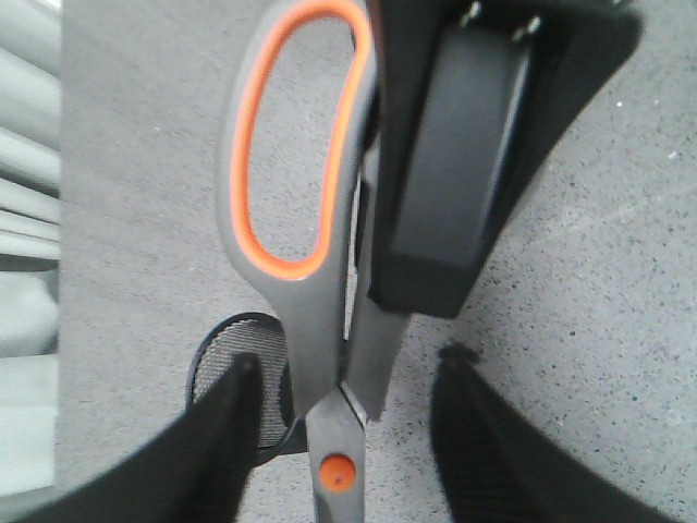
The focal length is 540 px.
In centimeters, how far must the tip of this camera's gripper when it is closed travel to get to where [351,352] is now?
1.4

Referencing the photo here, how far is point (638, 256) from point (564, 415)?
105mm

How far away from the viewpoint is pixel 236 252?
0.390ft

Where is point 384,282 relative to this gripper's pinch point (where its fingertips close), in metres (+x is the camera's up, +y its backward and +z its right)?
(0.024, 0.004, 0.008)

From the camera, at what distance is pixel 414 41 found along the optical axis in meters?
0.108

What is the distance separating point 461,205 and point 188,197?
0.456 m

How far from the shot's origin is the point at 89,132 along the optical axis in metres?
0.648

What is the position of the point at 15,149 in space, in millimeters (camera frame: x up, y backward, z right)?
(103, -617, -380)

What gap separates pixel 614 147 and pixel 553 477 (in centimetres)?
32.5

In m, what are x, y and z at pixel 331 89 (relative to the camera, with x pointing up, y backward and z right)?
(0.135, -0.483, -0.016)

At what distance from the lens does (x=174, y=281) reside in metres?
0.510

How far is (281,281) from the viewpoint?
0.394 feet

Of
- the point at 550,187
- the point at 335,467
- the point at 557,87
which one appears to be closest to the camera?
the point at 557,87

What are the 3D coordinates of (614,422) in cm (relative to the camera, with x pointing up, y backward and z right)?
(-10.3, -30.7, 15.0)

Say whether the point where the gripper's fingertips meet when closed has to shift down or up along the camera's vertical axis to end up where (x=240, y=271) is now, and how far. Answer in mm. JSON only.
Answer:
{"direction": "up", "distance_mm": 26}

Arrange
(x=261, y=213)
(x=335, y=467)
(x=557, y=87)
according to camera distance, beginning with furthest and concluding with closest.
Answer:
1. (x=261, y=213)
2. (x=335, y=467)
3. (x=557, y=87)

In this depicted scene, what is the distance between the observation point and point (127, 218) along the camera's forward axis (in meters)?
0.569

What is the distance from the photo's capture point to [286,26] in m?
0.117

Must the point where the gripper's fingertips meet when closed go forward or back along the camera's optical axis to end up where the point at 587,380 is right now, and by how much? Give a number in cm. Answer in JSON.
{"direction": "forward", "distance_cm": 20.3}

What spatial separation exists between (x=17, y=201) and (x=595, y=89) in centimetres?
64.5

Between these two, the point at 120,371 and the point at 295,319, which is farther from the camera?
the point at 120,371

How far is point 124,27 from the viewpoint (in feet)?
2.211

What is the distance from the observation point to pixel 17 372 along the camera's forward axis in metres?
0.511

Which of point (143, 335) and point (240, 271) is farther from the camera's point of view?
point (143, 335)

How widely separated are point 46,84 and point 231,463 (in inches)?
29.79

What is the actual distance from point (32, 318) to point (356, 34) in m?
0.583

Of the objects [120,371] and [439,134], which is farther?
[120,371]
